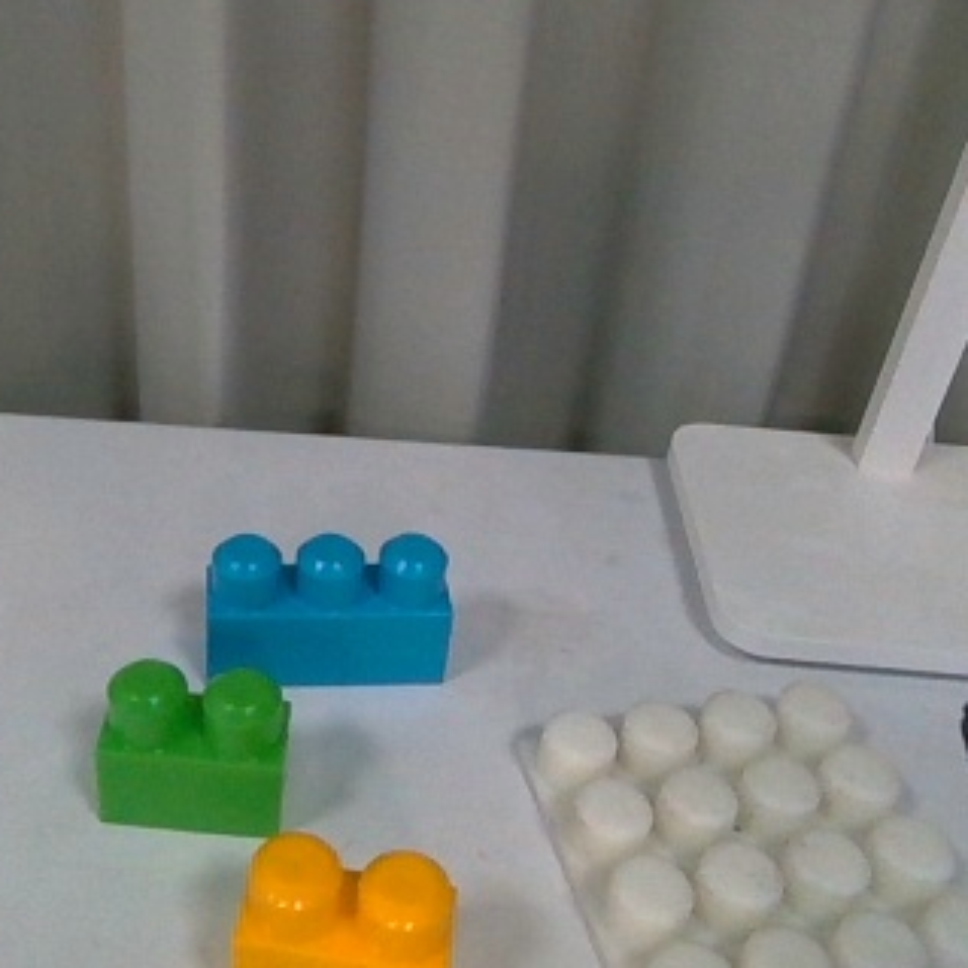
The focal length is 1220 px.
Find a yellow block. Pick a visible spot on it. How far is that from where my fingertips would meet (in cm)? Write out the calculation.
Where the fingertips would meet: at (462, 671), depth: about 10.2 cm
Yellow block: at (344, 936), depth: about 35.4 cm
Ahead = object depth - fingertip depth = 35.4 - 10.2 = 25.2 cm
Right of the fingertips: about -0.9 cm
Down from the fingertips: about 12.3 cm
Total distance = sqrt(ahead^2 + right^2 + down^2) = sqrt(25.2^2 + (-0.9)^2 + 12.3^2) = 28.1 cm
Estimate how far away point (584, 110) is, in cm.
61.9
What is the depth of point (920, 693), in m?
0.519
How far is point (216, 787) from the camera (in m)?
0.414
